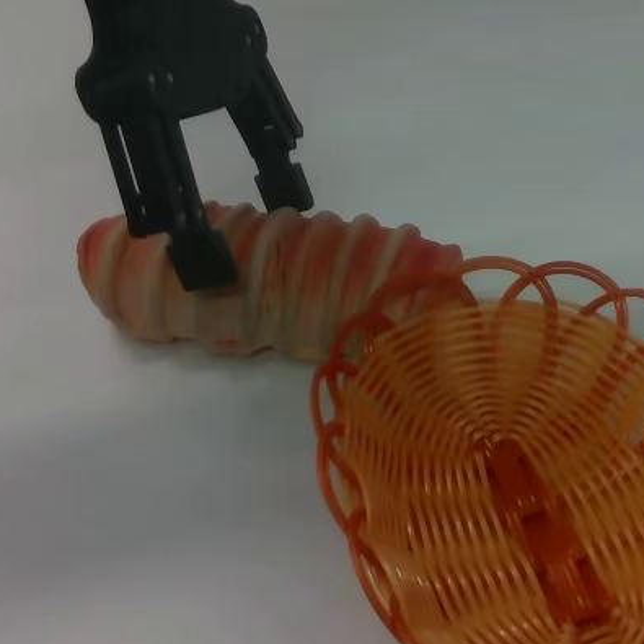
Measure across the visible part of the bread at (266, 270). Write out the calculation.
Physical span ≈ 5.3 cm
Edges: (259, 352), (272, 214)
Apparent span = sqrt((272 - 259)^2 + (352 - 214)^2) = 139 px
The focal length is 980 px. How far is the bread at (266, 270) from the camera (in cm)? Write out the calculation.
Depth = focal length * physical span / apparent span = 980 * 5.3 / 139 = 37.4 cm
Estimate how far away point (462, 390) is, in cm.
32.5
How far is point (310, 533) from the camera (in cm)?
30.9
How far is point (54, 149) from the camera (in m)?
0.500
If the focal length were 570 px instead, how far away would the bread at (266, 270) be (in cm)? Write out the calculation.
Depth = focal length * physical span / apparent span = 570 * 5.3 / 139 = 21.7 cm
